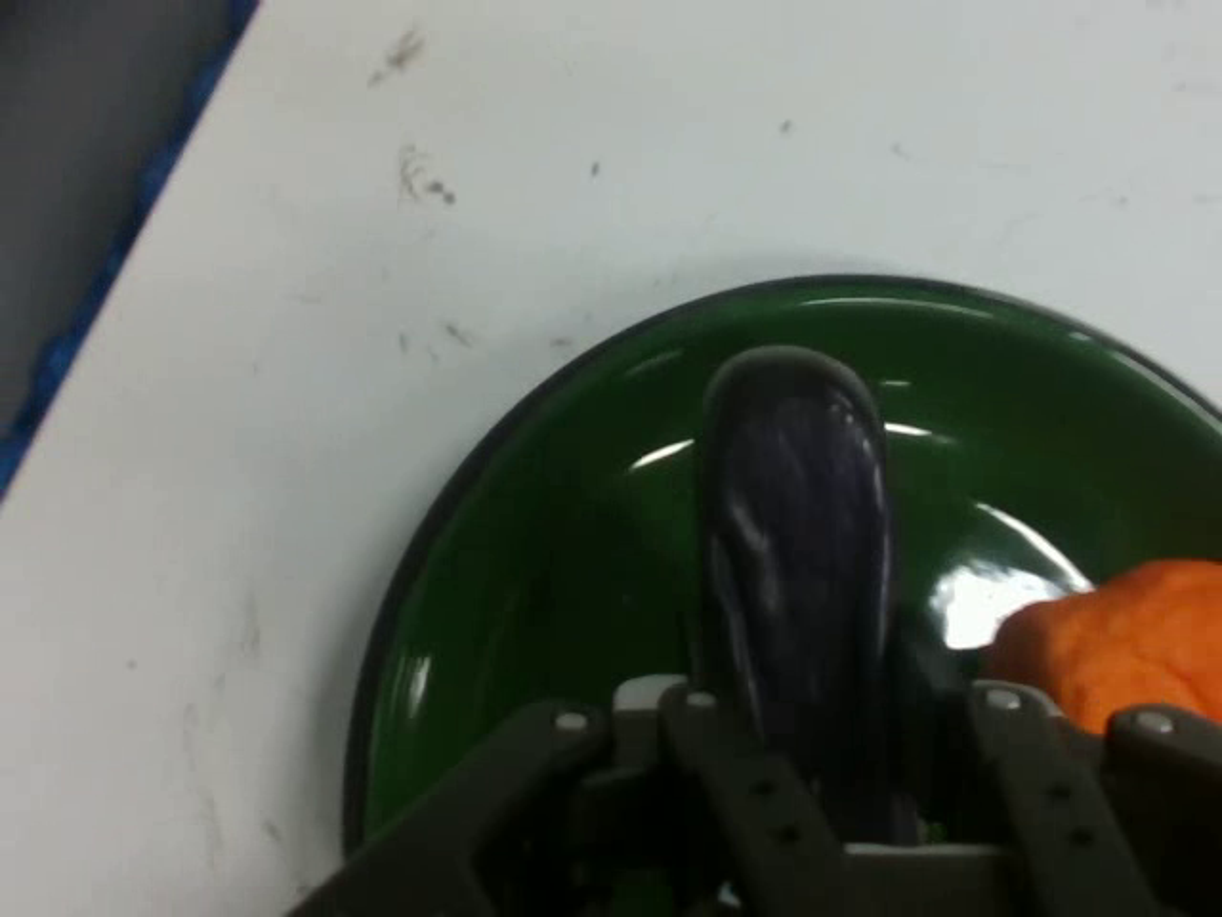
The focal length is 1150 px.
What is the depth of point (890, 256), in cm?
30.6
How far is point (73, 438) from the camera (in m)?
0.277
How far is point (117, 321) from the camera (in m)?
0.286
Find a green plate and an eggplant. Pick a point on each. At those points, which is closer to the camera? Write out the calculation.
Green plate: pixel (1054, 463), depth ≈ 28.2 cm
Eggplant: pixel (791, 488), depth ≈ 17.2 cm
Comparison: 17.2 < 28.2
Closer: eggplant
